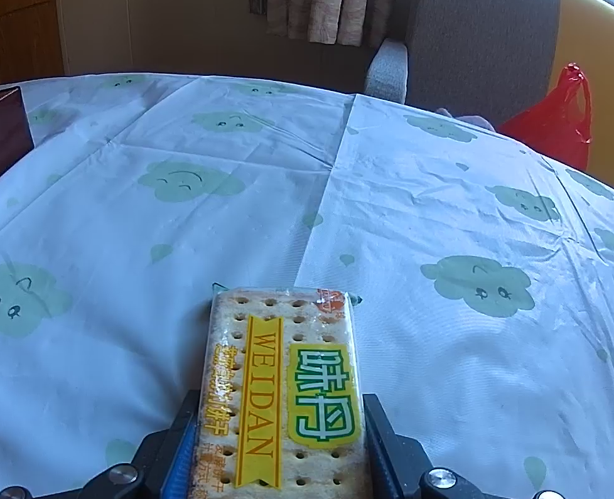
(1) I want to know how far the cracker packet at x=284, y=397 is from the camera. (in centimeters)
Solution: It's about 10.3 centimeters away.
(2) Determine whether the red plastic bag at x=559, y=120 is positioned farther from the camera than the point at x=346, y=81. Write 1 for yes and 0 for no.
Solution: 0
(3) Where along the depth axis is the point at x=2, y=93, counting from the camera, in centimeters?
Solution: Depth: 21.4 centimeters.
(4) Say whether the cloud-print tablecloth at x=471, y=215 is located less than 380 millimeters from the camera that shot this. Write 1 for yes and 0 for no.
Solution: 1
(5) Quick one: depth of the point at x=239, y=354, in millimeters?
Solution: The point at x=239, y=354 sits about 114 millimeters away.
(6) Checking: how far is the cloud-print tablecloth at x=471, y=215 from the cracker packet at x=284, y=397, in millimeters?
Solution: Just about 183 millimeters.
